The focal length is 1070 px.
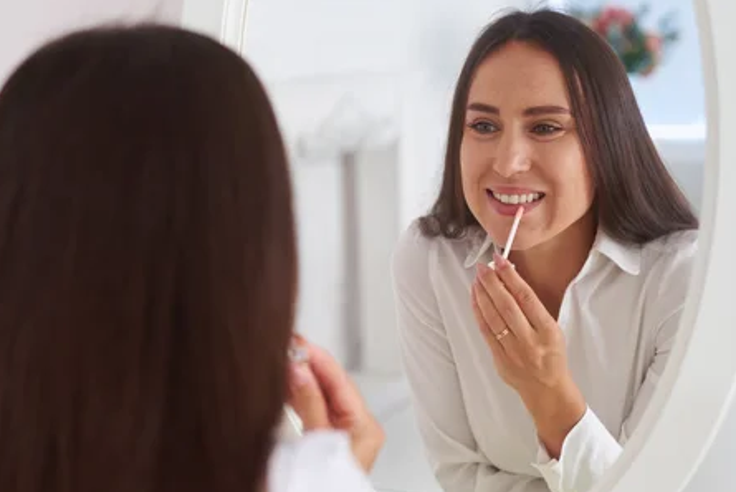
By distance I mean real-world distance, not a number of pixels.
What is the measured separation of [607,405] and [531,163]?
0.17 m

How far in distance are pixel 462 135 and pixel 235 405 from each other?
1.03 ft

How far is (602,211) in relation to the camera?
0.70 metres

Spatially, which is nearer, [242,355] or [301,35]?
[242,355]

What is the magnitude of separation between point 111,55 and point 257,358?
162 mm

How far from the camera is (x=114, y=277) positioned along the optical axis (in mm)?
488

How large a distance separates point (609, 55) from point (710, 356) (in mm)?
197

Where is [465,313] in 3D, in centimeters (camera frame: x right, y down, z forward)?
(7, 5, 76)

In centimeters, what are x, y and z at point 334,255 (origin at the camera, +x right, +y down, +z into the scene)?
(-3, 1, 81)

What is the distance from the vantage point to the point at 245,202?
0.51m

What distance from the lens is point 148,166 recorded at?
0.49 metres

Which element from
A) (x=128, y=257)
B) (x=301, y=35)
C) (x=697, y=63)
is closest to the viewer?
(x=128, y=257)

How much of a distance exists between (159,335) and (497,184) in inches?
12.6

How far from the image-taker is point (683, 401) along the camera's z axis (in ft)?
2.16

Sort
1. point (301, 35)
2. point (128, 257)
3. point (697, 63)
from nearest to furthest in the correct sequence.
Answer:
point (128, 257)
point (697, 63)
point (301, 35)

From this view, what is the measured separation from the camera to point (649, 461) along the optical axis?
67 centimetres

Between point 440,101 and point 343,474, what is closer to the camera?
point 343,474

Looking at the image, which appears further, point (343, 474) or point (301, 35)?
point (301, 35)

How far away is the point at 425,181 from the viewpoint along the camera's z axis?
758 mm

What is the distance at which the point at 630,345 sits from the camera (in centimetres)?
69

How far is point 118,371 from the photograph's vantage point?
19.1 inches

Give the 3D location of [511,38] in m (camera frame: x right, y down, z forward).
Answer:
(0.10, -0.14, 0.71)

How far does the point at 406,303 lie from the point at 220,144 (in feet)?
1.02
